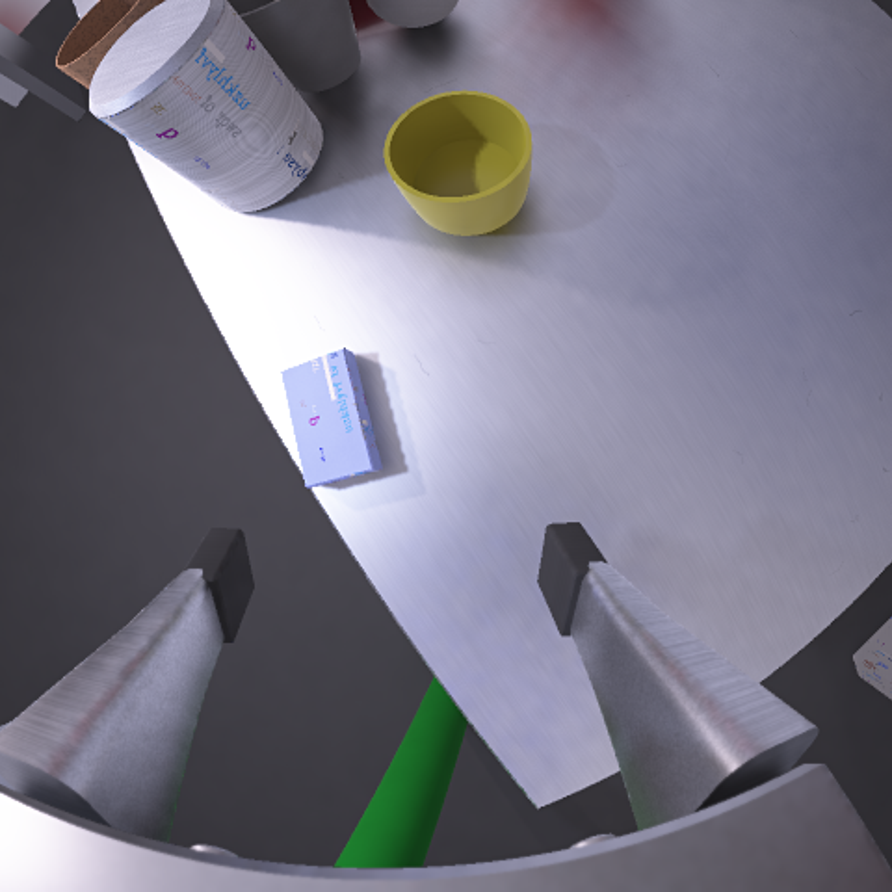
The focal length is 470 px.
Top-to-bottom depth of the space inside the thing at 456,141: 1.3 inches
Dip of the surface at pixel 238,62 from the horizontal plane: 90°
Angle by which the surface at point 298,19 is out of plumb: 8°
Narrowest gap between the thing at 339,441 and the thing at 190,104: 3.8 inches
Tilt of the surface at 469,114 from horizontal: 86°
